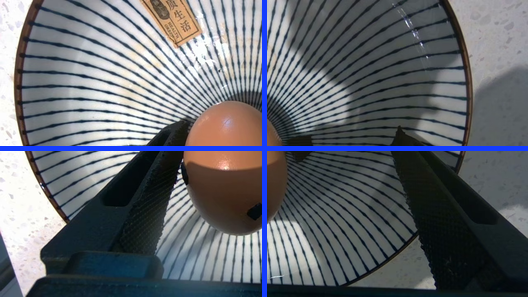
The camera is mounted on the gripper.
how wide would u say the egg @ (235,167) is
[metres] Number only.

0.038

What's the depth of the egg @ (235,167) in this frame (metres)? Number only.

0.094

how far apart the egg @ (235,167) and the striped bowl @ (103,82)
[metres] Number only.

0.074

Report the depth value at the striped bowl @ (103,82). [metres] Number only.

0.117

